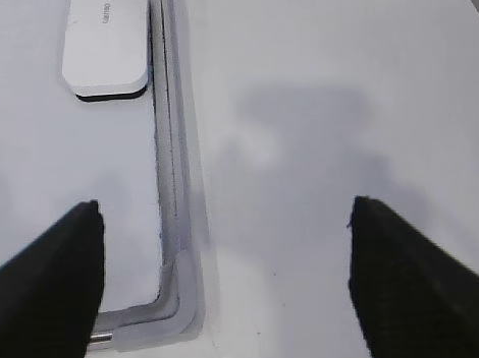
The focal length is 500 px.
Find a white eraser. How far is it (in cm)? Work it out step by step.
Position in the image: (104, 53)
Opposite edges: (65, 35), (146, 35)
Size in pixels = 146 − 65 = 81 px
Actual size ≈ 6.1 cm
Depth = focal length × actual size / size in pixels = 500 × 6.1 / 81 = 37.7 cm
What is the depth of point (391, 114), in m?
0.386
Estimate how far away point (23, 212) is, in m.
0.333
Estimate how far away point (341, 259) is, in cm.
31.9
